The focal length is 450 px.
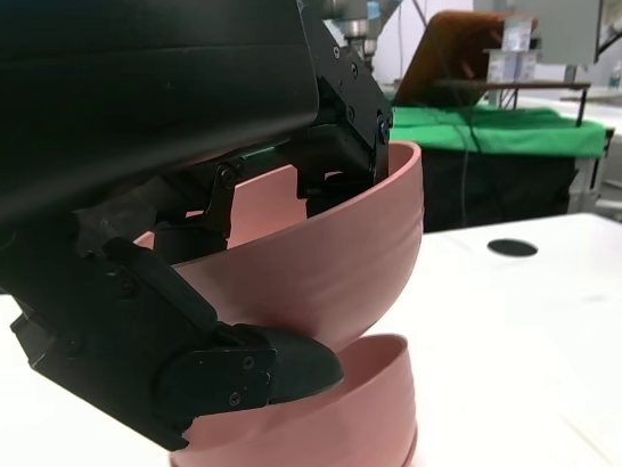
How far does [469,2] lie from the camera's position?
202.1cm

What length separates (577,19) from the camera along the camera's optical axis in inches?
46.41

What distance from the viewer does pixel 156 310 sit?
88 millimetres

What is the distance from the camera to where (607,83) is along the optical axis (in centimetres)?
315.0

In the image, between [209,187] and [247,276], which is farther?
[209,187]

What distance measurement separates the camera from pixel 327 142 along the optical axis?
0.122 meters

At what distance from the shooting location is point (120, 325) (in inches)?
3.32

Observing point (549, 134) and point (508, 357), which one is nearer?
point (508, 357)

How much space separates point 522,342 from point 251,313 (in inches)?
12.57

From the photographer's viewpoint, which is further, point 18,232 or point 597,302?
point 597,302

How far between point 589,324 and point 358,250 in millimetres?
360

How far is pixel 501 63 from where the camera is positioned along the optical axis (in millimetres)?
896

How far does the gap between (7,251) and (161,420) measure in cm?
4.3

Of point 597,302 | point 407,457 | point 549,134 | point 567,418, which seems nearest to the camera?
point 407,457

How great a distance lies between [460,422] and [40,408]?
0.288 m

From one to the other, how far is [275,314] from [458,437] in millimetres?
212

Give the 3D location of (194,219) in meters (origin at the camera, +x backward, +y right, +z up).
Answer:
(-0.148, -0.038, 0.005)

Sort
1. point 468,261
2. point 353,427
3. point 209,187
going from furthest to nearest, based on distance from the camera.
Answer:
1. point 468,261
2. point 353,427
3. point 209,187

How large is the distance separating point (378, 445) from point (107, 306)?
140 mm

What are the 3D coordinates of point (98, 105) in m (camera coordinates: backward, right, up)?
(-0.060, -0.028, 0.017)

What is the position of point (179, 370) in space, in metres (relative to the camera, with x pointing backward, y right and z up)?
(-0.091, -0.026, -0.028)

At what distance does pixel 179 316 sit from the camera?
0.092 metres

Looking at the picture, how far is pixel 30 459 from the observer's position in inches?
10.86
